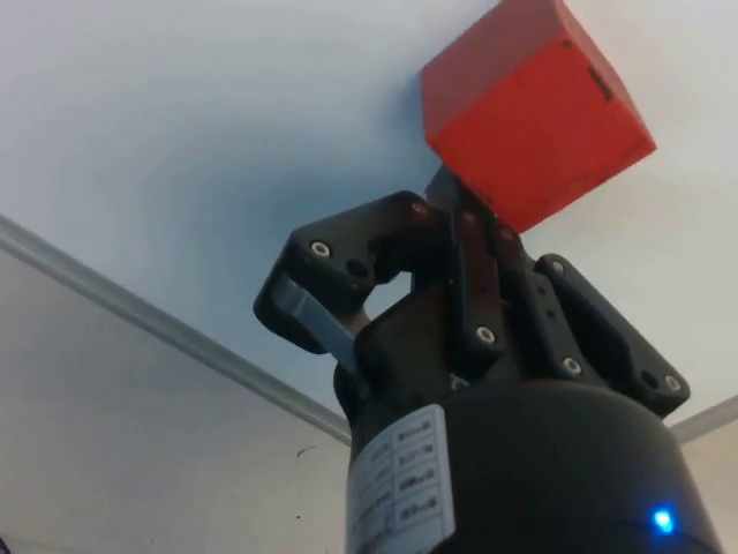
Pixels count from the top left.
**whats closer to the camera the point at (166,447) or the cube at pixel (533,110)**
The cube at pixel (533,110)

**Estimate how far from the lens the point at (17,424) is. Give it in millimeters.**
Approximately 417 millimeters

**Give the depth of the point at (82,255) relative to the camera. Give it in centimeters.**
Approximately 32.2 centimeters

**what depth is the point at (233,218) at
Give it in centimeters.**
Approximately 30.4 centimeters

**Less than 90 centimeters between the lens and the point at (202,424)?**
Yep

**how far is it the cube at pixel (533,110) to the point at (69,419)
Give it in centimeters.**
Approximately 33.3 centimeters

